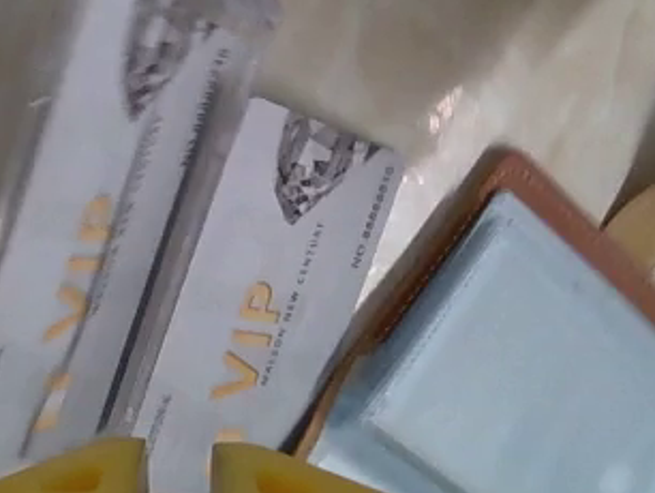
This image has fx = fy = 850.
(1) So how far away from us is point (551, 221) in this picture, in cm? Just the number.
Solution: 22.1
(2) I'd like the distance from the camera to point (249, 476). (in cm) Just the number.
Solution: 8.3
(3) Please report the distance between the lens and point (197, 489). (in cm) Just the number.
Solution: 19.3
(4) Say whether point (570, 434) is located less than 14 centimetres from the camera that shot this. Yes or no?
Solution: No
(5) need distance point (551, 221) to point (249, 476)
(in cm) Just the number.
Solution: 15.5
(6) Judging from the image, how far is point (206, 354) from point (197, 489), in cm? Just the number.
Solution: 3.6
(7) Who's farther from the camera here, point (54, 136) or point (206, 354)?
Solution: point (206, 354)
